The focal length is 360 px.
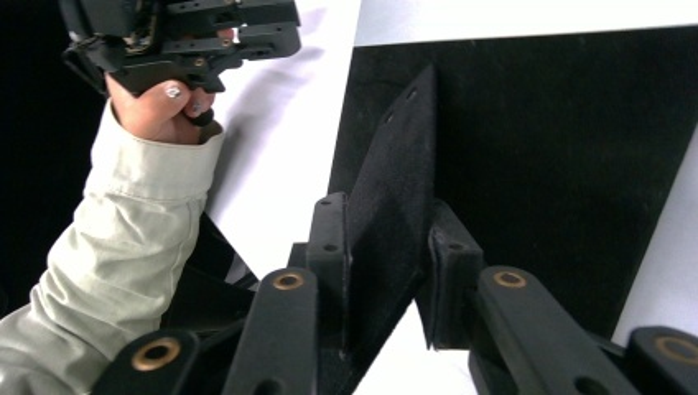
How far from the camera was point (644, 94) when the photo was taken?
0.393ft

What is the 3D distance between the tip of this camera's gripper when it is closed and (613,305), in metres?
0.08

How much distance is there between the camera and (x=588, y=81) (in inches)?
5.18

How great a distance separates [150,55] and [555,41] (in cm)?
22.9

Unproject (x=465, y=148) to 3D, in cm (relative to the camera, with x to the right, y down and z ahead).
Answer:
(5.3, -2.2, 16.3)

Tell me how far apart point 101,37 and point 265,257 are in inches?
7.16

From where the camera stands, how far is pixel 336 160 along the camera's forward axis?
0.740 feet

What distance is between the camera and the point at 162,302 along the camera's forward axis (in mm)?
375

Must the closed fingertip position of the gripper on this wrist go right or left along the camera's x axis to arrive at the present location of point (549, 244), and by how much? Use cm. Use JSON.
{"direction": "right", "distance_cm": 6.0}

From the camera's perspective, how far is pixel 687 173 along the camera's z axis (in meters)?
0.11

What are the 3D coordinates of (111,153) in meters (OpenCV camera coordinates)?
(-0.184, -0.034, 0.275)

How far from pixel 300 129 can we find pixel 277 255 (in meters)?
0.10

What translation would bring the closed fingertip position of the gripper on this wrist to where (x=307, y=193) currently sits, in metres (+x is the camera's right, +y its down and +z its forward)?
(-0.038, -0.009, 0.143)

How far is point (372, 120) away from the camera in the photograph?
202 millimetres

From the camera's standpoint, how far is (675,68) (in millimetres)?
115

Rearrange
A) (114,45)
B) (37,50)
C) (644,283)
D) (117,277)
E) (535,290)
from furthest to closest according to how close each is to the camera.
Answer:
(37,50) > (117,277) > (114,45) > (644,283) > (535,290)

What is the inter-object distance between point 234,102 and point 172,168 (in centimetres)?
11.2

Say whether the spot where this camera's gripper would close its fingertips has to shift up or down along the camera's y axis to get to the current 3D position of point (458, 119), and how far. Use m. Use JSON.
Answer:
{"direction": "up", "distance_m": 0.043}

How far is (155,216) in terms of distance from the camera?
0.31 m

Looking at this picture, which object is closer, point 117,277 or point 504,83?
point 504,83

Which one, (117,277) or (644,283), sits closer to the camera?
(644,283)

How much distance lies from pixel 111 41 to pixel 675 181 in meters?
0.29

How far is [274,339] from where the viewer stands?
0.05 metres

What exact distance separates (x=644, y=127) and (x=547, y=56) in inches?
1.61

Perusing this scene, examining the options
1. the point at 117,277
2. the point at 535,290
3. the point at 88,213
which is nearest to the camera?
the point at 535,290

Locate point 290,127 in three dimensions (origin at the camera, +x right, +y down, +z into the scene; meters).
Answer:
(-0.046, -0.055, 0.284)

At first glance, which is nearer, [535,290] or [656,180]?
[535,290]
